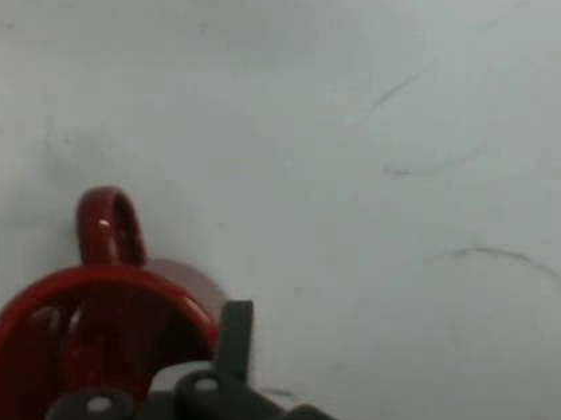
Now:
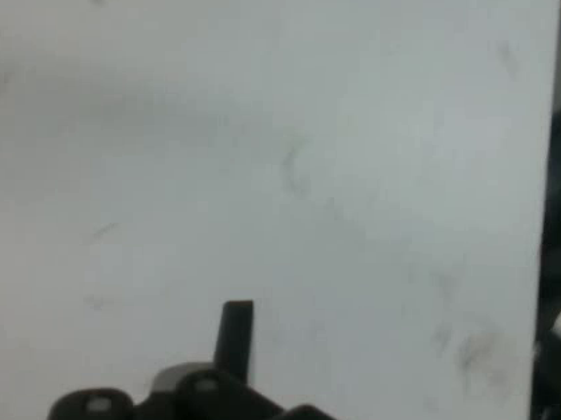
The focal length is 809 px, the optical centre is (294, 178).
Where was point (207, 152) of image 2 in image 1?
out of view
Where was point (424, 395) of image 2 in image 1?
out of view
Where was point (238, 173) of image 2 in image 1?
[541, 5]
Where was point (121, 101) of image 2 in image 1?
out of view
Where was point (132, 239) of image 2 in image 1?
[423, 99]
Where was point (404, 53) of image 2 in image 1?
out of view
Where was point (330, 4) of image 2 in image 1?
out of view
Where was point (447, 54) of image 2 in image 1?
out of view
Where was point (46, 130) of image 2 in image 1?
out of view
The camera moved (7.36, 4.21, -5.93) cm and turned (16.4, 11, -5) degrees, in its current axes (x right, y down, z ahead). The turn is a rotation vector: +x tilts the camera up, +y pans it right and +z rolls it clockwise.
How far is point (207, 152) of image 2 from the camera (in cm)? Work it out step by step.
Same point in image 1: out of view, so can't triangulate
Depth by eye ≈ 46.4 cm
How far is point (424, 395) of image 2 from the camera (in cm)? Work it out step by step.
Same point in image 1: out of view, so can't triangulate
Depth by eye ≈ 45.0 cm
